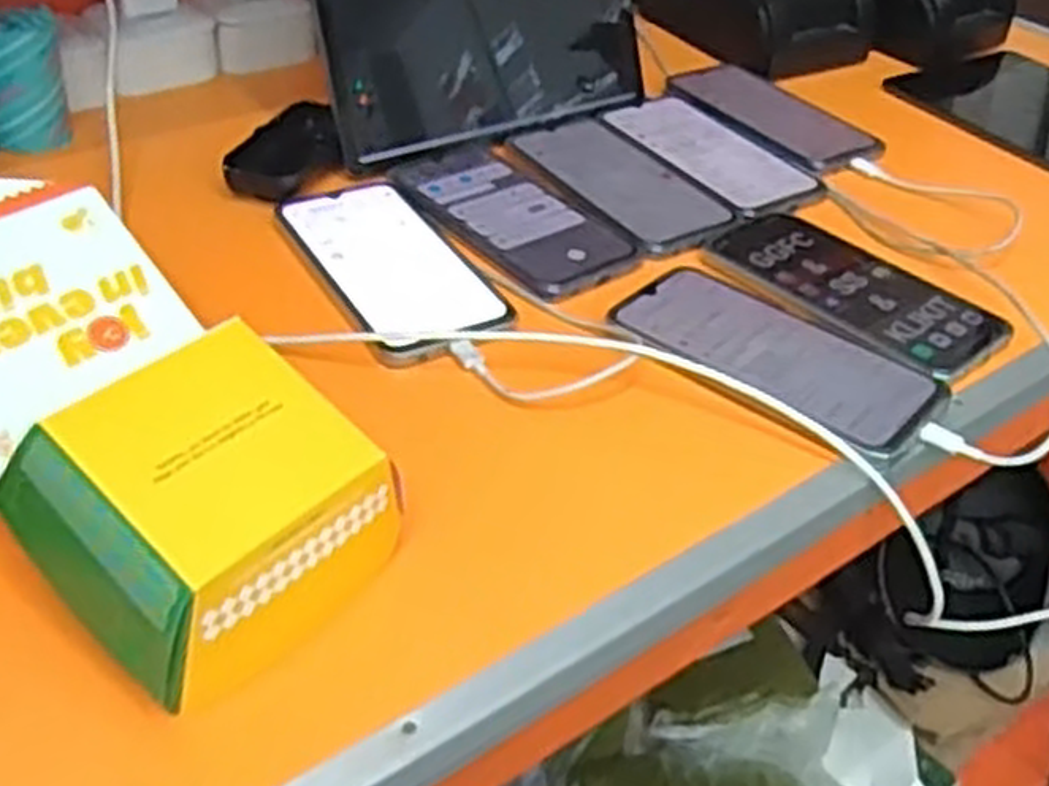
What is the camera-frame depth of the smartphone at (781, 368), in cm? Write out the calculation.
Edge pixels: (633, 293), (922, 424)
True size across the view ≈ 16.5 cm
Size in pixels = √((922 − 633)² + (424 − 293)²) = 317 px
Focal length ≈ 1160 px
Distance from the camera = focal length × true size ÷ size in pixels = 1160 × 16.5 ÷ 317 = 60.4 cm
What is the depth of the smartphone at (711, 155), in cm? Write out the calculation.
Edge pixels: (629, 106), (795, 204)
True size across the view ≈ 13.5 cm
Size in pixels = √((795 − 629)² + (204 − 106)²) = 193 px
Distance from the camera = focal length × true size ÷ size in pixels = 1160 × 13.5 ÷ 193 = 81.1 cm
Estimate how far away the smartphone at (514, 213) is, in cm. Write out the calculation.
Edge pixels: (414, 161), (603, 280)
True size across the view ≈ 13.8 cm
Size in pixels = √((603 − 414)² + (280 − 161)²) = 223 px
Distance from the camera = focal length × true size ÷ size in pixels = 1160 × 13.8 ÷ 223 = 71.8 cm
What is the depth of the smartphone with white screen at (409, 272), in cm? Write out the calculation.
Edge pixels: (295, 199), (426, 357)
True size across the view ≈ 11.7 cm
Size in pixels = √((426 − 295)² + (357 − 199)²) = 205 px
Distance from the camera = focal length × true size ÷ size in pixels = 1160 × 11.7 ÷ 205 = 66.2 cm
